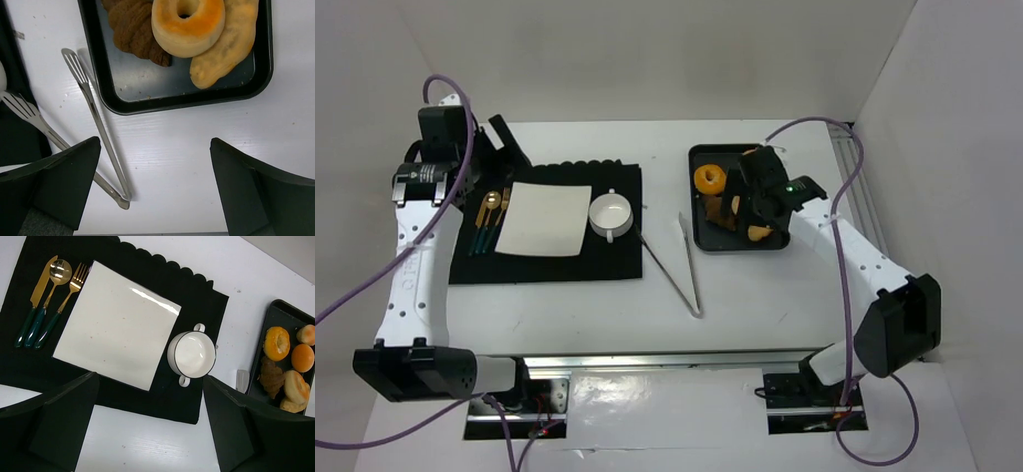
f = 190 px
As seen in the photo, which lies farther from the camera: the white plate at x=118, y=324 or the spot at pixel x=282, y=281?
the spot at pixel x=282, y=281
At what distance from the camera does the spot at pixel x=24, y=443 appear? (in metres)
It's roughly 0.067 m from the lens.
Pick the nearer of the spot at pixel x=203, y=286 and the spot at pixel x=265, y=463.
Should be the spot at pixel x=265, y=463.
